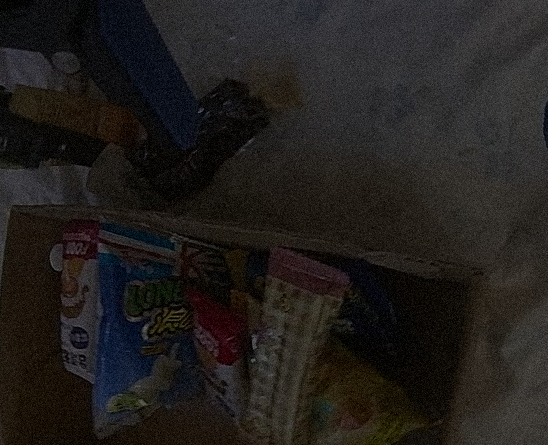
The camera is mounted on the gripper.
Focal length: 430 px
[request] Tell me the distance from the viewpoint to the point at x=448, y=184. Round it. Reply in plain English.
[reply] 20 centimetres, roughly.
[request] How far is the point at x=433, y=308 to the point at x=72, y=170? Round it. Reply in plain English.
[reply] About 28 centimetres, straight-line.
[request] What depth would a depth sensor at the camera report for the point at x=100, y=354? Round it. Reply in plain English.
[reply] Approximately 19 centimetres.
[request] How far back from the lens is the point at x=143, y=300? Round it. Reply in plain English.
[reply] Roughly 20 centimetres.
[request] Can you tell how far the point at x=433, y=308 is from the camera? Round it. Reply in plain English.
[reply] Maybe 20 centimetres.
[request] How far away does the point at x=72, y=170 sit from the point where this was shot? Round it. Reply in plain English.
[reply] The camera is 32 centimetres from the point at x=72, y=170.
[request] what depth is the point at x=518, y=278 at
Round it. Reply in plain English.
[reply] Around 18 centimetres.
